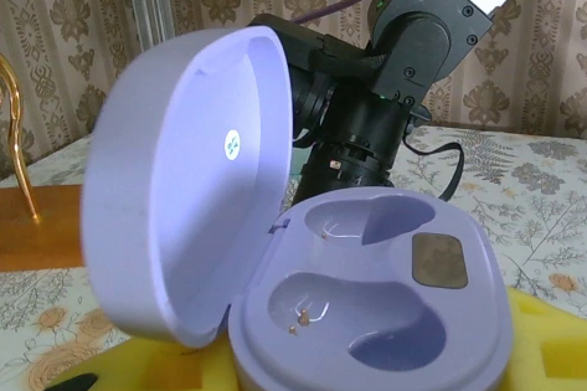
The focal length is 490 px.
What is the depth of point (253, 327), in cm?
6.2
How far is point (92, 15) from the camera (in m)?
0.685
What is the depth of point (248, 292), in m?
0.069
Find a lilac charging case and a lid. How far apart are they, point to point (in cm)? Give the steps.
Lilac charging case: at (360, 303), depth: about 7.2 cm
Lid: at (186, 176), depth: about 7.2 cm
Gap in the image plane: about 3.2 cm
Depth gap = 7.2 - 7.2 = 0.0 cm
Total distance = sqrt(gap in the image plane^2 + depth gap^2) = sqrt(3.2^2 + 0.0^2) = 3.2 cm
